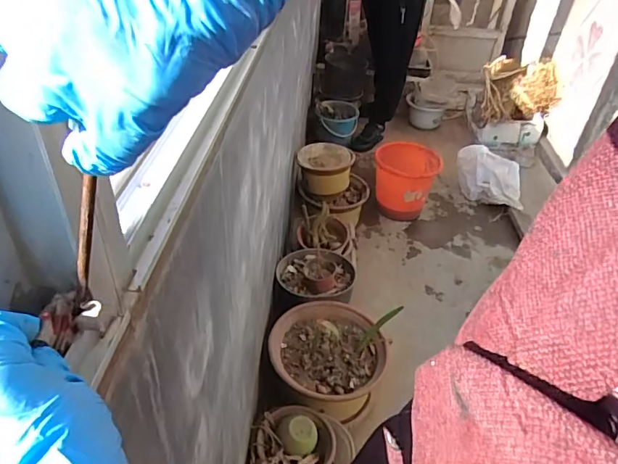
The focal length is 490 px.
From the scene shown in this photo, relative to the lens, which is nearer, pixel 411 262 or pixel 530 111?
pixel 411 262

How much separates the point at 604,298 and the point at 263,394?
115.3 cm

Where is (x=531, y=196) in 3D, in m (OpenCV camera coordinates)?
(0.964, -0.152, 2.109)

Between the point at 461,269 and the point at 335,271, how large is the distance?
0.62m

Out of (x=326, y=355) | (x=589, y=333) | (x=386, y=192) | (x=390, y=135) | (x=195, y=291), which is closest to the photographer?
(x=589, y=333)

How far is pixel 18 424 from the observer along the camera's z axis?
16.0 cm

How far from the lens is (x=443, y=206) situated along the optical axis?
2.09 meters

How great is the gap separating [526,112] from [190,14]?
2647 millimetres

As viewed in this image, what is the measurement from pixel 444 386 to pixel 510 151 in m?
2.51

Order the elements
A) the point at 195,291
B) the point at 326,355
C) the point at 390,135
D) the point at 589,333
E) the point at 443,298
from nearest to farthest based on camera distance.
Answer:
the point at 589,333
the point at 195,291
the point at 326,355
the point at 443,298
the point at 390,135

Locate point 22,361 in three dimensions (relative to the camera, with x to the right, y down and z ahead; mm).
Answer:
(-104, 47, 177)

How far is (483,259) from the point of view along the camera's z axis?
186.1cm

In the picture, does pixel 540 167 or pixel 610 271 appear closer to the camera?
pixel 610 271

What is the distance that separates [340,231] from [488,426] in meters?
1.48

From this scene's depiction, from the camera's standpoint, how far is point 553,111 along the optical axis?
2386mm

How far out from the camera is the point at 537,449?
0.15 metres

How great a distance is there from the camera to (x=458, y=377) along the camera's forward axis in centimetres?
19.2

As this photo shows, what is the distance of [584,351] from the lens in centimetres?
15.3

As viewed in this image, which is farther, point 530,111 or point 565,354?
point 530,111

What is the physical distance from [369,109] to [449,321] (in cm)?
132.5

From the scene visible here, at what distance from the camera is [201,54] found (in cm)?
14.0

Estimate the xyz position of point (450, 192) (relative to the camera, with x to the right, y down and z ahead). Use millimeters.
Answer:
(649, -182, 2238)

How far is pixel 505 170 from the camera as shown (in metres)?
2.27
